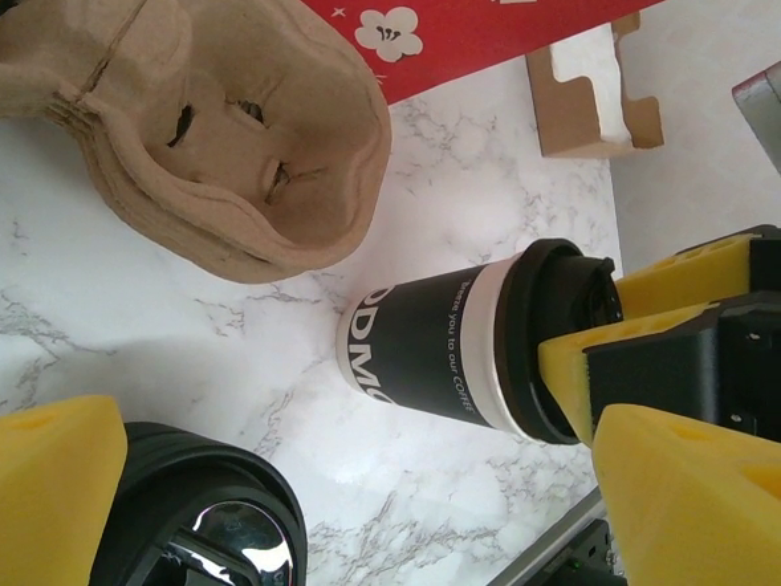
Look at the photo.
How much lateral travel brings the tool tip in line with the dark-banded paper cup? Answer in cm. Tell me briefly.
3.6 cm to the right.

Is the gap between the fingertips and the brown cup carrier smaller than 11 cm?
No.

From the tips of the fingers, how far forward along the approach axis is the dark-banded paper cup? Answer in cm. Answer in a sentence.
I'd say 11.4 cm.

